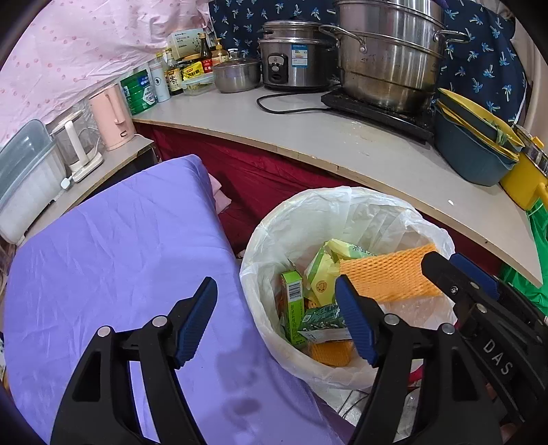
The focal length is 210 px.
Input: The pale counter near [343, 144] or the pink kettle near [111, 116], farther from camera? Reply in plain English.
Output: Checking the pale counter near [343, 144] against the pink kettle near [111, 116], the farther from the camera turns out to be the pink kettle.
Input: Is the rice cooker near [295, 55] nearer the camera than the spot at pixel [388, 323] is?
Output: nope
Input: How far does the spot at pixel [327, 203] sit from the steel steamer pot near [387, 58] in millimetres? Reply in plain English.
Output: A string stretched from the steel steamer pot near [387, 58] to the spot at pixel [327, 203] would measure 338 millimeters.
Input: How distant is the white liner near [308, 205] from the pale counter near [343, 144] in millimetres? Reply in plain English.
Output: The segment joining the pale counter near [343, 144] and the white liner near [308, 205] has a length of 155 millimeters.
